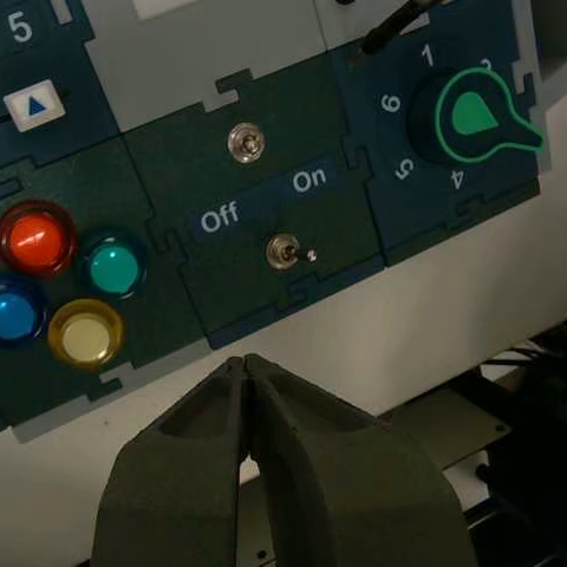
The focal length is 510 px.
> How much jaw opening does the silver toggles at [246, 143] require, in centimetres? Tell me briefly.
For the silver toggles at [246, 143], the width is 1.7 centimetres.
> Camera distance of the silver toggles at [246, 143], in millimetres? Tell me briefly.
Along the camera's viewing axis, the silver toggles at [246, 143] is 229 millimetres out.
